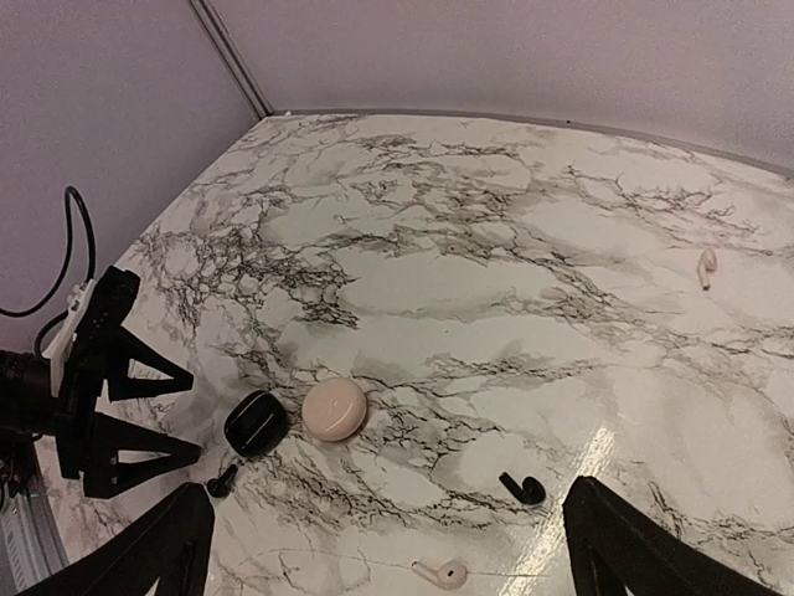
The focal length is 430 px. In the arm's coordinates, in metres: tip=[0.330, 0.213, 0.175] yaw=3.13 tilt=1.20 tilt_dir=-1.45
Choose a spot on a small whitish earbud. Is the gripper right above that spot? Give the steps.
Small whitish earbud: at (450, 576)
Going straight down, the gripper lands at: (484, 563)
Error right in the image ≈ -0.021 m
Error up in the image ≈ -0.006 m
Image right, in the arm's axes = (cos(yaw), sin(yaw)) = (cos(3.13), sin(3.13)) = (-1.000, 0.012)
Image up, in the arm's axes = (-sin(yaw), cos(yaw)) = (-0.012, -1.000)
Move = error right * image right + error up * image up = -0.021 * (-1.000, 0.012) + (-0.006) * (-0.012, -1.000) = (0.021, 0.006) m
Target = tip + move = (0.330, 0.213) + (0.021, 0.006) = (0.351, 0.219) m
Distance to move = sqrt(0.021^2 + 0.006^2) = 0.022 m
Lined up (within 0.02 m)? 0.022 >= 0.02, so no
